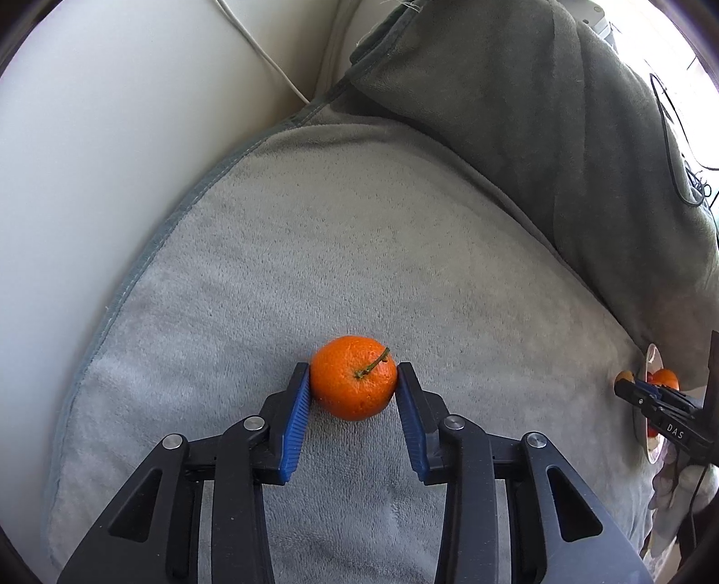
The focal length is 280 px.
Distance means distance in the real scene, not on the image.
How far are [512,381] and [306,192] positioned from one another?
186 mm

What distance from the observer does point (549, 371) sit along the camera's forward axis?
0.18 meters

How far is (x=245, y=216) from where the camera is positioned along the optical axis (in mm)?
150

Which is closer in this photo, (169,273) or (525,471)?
(525,471)

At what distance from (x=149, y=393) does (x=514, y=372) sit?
0.22 meters

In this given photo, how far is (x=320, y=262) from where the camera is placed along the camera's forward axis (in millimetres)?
154

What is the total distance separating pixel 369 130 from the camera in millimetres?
202

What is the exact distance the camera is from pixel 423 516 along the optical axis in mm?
111

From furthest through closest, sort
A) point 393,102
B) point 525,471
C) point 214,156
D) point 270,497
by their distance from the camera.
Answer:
point 393,102
point 214,156
point 270,497
point 525,471

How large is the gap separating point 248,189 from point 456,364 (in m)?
0.17

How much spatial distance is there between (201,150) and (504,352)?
0.768 feet

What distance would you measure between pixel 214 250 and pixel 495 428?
198mm

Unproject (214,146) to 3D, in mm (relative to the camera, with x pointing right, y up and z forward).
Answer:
(-91, 93, 142)

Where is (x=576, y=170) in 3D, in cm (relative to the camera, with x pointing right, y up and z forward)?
(18.1, 10.2, 16.4)

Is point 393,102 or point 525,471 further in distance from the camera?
point 393,102

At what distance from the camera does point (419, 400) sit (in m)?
0.09

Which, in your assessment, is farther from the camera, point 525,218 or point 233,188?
point 525,218

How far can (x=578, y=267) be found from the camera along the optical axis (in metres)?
0.24

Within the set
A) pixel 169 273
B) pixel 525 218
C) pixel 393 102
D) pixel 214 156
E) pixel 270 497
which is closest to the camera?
pixel 270 497

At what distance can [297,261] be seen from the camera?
0.15m

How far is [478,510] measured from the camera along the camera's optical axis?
1.71 inches

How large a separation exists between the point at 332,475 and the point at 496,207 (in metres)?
0.25

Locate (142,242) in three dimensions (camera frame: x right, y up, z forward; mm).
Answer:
(-121, 29, 121)
